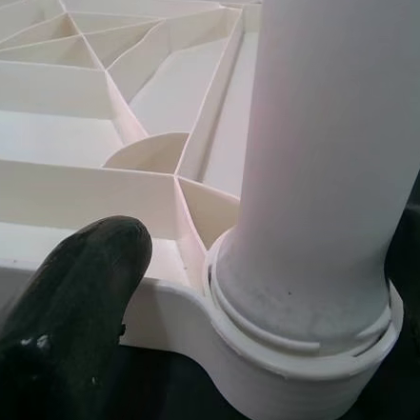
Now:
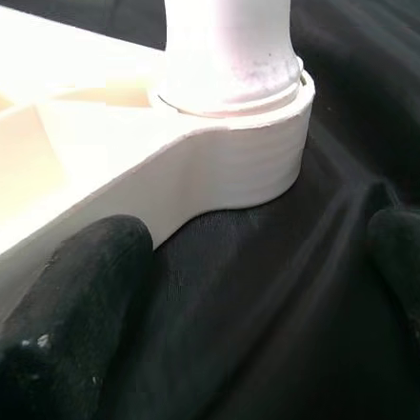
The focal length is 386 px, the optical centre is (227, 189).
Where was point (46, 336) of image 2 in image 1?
on the gripper
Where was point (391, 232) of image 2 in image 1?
on the gripper
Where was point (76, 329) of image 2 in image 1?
on the gripper
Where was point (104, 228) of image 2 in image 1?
on the gripper
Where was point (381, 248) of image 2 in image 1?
on the gripper
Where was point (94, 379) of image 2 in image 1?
on the gripper
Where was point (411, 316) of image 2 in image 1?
on the gripper
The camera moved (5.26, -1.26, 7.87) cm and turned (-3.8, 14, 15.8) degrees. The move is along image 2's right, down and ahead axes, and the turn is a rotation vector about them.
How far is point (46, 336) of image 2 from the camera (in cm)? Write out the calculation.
Same point in image 1: it moves with the camera, so can't triangulate
Depth by eye ≈ 5.6 cm
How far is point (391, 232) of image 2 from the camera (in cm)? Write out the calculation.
Same point in image 1: it moves with the camera, so can't triangulate
Depth by eye ≈ 9.0 cm
